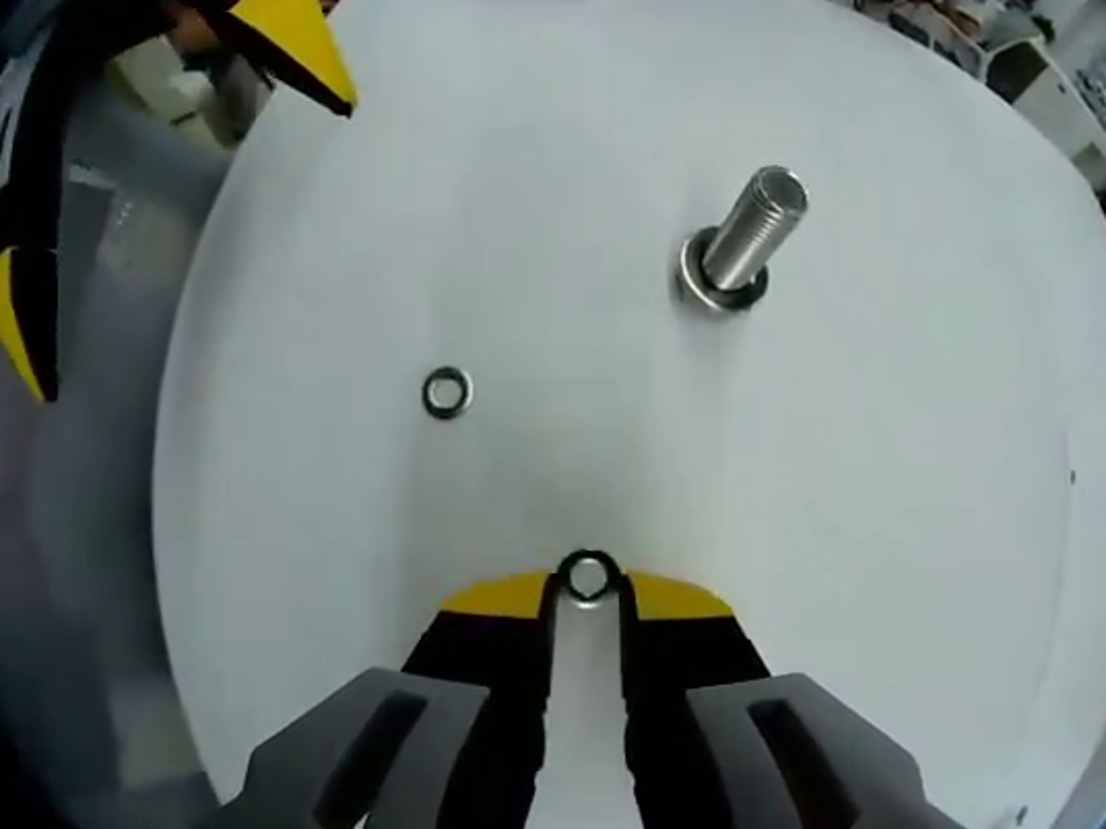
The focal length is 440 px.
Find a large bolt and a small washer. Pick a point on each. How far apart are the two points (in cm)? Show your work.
Large bolt: at (721, 271), depth ≈ 13.9 cm
Small washer: at (444, 376), depth ≈ 15.3 cm
Gap across the image ≈ 10.2 cm
Depth gap = 15.3 - 13.9 = 1.4 cm
Straight-line distance = √(gap across the image² + depth gap²) = √(10.2² + 1.4²) = 10.3 cm
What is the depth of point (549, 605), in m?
0.09
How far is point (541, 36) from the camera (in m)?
0.20
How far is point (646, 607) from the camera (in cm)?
8.6
